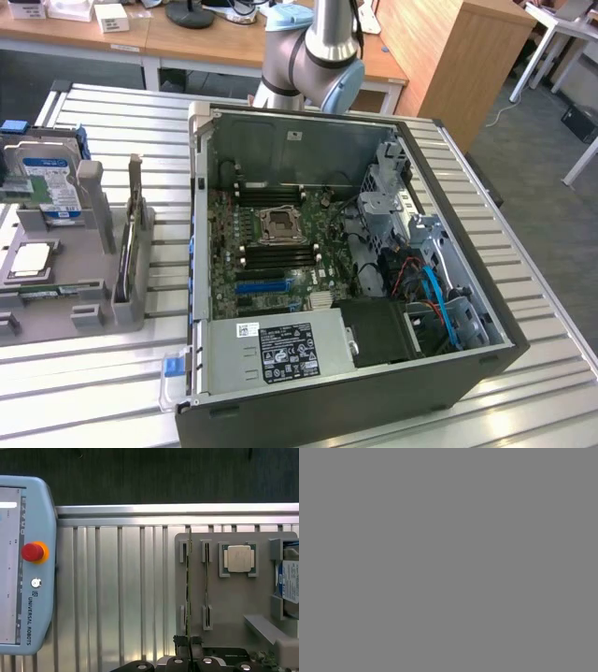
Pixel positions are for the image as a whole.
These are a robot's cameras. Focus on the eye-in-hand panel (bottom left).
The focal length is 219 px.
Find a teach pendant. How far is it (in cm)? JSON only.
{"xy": [25, 564], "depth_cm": 35.4}
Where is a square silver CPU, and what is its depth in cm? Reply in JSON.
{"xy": [240, 559], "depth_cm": 35.7}
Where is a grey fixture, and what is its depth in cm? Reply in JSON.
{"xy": [233, 603], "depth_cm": 37.2}
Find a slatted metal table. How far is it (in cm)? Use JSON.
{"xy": [122, 591], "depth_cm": 38.5}
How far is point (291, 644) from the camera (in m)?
0.236
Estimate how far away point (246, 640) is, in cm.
37.2
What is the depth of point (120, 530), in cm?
38.7
